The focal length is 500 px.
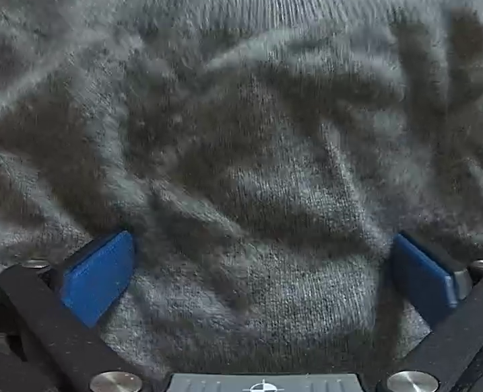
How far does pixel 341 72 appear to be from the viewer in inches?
6.27

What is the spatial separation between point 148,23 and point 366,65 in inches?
3.01

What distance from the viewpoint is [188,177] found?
157mm

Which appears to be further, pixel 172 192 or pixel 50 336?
pixel 172 192

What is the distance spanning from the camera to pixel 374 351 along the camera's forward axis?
0.148 m

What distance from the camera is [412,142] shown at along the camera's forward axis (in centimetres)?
16.0

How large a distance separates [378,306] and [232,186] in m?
0.059

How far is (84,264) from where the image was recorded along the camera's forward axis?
0.116 meters

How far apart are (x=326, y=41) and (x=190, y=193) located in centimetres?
6.8

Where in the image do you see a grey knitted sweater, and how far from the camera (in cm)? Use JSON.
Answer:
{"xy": [268, 76], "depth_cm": 16.0}

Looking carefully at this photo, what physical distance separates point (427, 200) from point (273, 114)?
58mm

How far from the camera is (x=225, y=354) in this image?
0.481 feet

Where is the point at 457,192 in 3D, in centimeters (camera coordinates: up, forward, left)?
(0.0, 15.7, -7.2)

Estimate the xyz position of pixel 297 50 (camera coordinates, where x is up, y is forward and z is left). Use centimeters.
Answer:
(4.8, 16.1, -1.9)

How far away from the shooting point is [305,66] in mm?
160

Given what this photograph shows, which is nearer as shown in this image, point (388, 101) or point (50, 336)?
point (50, 336)

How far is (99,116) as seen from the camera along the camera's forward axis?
0.523ft

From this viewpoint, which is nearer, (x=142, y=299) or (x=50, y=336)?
(x=50, y=336)
